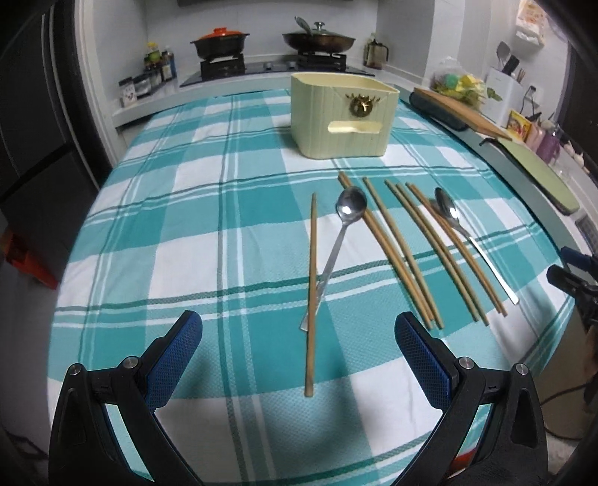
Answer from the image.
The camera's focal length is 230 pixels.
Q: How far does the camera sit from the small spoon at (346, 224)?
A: about 26.2cm
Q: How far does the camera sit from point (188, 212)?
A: about 27.3cm
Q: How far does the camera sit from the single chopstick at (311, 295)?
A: about 20.6cm
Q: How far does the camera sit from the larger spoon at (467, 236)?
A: about 25.9cm
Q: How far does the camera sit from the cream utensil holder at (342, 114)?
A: about 29.5cm
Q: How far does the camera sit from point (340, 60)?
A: about 74.8cm
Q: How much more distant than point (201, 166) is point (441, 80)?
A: about 31.2cm
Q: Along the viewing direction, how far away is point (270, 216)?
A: about 26.8cm
